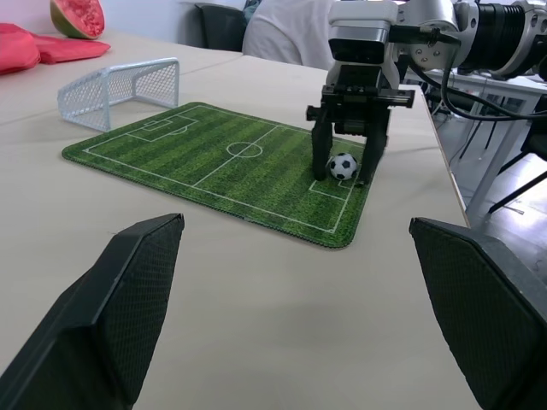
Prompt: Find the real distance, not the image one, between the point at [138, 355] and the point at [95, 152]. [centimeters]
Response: ~25 cm

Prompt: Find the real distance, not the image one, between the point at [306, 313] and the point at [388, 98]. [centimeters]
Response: ~19 cm

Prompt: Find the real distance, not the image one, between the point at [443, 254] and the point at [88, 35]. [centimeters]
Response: ~85 cm

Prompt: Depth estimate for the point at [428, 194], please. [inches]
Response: ~11 in

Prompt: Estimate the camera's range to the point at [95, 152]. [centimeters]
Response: ~27 cm

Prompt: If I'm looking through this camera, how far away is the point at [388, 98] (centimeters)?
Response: ~27 cm

